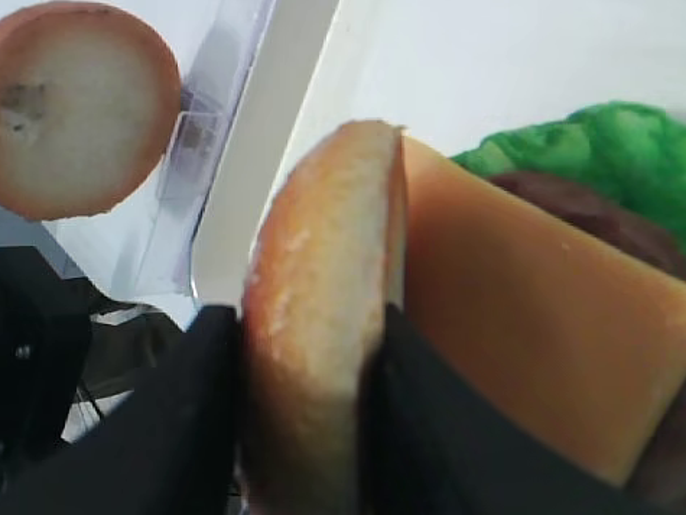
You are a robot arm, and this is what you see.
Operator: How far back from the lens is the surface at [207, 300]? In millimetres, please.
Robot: roughly 293 millimetres
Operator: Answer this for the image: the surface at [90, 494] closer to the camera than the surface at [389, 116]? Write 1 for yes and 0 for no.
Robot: 1
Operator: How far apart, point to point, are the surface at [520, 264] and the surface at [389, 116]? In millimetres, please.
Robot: roughly 122 millimetres
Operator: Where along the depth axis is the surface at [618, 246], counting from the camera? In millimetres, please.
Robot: roughly 147 millimetres
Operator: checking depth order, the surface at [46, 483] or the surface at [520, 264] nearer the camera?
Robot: the surface at [46, 483]
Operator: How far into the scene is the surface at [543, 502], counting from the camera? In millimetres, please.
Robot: roughly 67 millimetres
